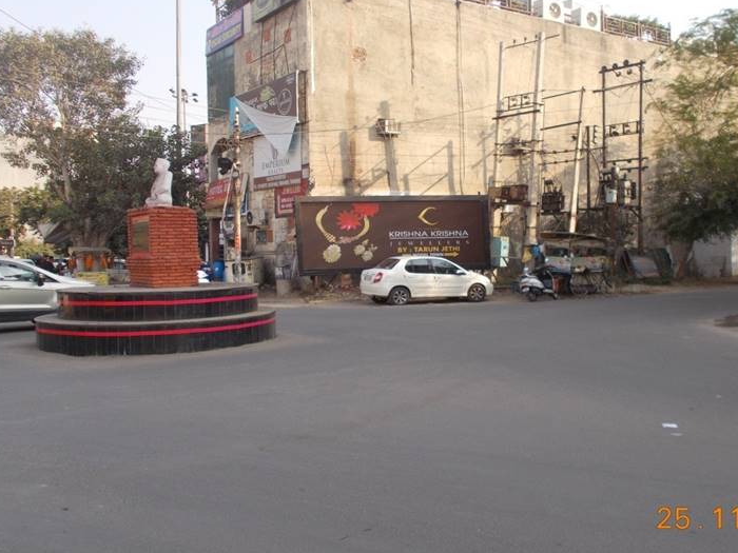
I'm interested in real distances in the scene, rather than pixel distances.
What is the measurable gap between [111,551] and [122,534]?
0.67ft

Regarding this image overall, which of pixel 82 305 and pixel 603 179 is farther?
pixel 603 179

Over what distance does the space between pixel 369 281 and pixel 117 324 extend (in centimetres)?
1067

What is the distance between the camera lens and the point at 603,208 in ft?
92.7

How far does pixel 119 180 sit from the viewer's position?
28856 millimetres

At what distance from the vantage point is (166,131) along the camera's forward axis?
30735 mm

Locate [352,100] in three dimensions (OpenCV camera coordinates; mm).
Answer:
(-622, -6828, 24971)

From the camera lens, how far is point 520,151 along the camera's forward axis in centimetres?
2709

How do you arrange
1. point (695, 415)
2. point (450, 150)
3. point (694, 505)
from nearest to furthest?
point (694, 505)
point (695, 415)
point (450, 150)

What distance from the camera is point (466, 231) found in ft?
83.0

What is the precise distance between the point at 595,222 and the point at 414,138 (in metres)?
9.77

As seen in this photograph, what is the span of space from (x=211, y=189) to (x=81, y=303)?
69.9 ft

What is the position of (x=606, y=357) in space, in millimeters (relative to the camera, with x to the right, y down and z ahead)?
(3443, 1172, 9279)

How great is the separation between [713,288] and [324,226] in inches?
651

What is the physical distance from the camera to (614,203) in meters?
27.0

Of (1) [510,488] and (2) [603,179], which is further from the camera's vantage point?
(2) [603,179]

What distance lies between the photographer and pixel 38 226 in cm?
4507

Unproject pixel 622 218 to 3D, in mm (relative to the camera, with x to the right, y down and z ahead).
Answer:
(11617, -2661, 29177)

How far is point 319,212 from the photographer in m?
23.1

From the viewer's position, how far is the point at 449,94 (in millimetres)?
27196

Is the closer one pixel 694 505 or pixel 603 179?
pixel 694 505

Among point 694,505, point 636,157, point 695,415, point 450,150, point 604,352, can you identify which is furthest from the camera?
point 636,157

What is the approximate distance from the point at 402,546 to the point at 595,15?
34.0 m
